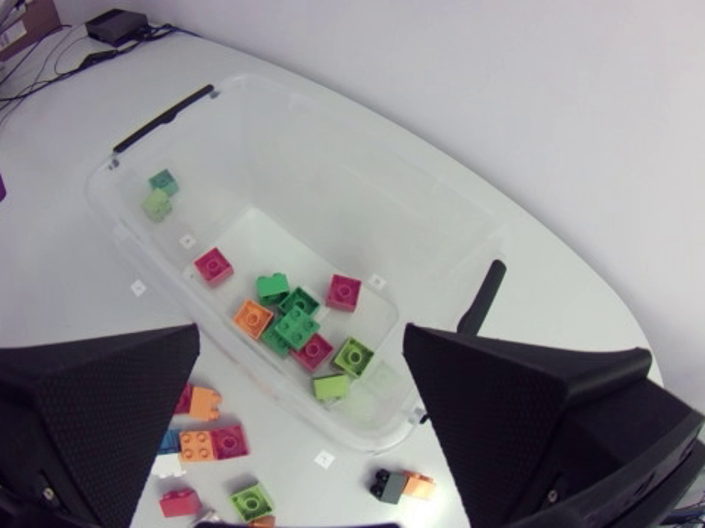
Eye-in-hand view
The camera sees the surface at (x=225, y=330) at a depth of 16.3cm.
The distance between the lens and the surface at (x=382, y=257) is 33.0cm.
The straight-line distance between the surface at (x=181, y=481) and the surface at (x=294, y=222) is 31.5cm.
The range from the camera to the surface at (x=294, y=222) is 37.7cm.
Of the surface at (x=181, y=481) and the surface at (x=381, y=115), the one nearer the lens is the surface at (x=181, y=481).
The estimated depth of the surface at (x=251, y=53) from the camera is 59.2cm.
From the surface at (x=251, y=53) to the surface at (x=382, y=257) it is 57.0cm.
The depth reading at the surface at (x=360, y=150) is 25.9cm.
